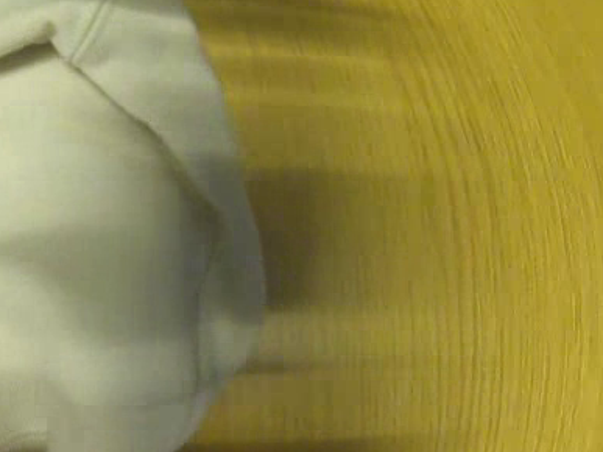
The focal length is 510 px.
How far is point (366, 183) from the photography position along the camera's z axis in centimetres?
16.8

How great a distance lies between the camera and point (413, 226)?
0.171 metres

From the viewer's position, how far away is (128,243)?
0.116 m

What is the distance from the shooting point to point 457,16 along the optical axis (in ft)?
0.646

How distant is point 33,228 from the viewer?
109 millimetres

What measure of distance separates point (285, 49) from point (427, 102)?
57mm

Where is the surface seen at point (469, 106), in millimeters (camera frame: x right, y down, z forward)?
(71, -53, 188)

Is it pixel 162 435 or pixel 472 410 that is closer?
pixel 162 435

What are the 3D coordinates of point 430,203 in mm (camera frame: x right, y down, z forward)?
(47, -10, 174)

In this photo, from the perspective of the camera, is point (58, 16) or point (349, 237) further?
point (349, 237)

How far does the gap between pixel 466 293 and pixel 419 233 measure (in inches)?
1.20

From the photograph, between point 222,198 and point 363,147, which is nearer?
point 222,198

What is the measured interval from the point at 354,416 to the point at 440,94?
0.437 feet

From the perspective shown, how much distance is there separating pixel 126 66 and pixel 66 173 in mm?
38

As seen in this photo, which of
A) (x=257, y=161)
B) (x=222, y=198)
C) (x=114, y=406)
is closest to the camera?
(x=114, y=406)

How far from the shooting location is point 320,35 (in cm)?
17.3

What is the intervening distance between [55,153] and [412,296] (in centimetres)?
12.3

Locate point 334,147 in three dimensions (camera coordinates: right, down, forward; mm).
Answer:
(12, -29, 167)

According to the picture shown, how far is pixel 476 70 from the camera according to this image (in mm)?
193

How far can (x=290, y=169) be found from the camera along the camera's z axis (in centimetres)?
16.0

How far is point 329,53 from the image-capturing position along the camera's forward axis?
6.81 inches

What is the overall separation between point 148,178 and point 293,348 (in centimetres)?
7.3

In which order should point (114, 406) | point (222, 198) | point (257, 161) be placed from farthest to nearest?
1. point (257, 161)
2. point (222, 198)
3. point (114, 406)
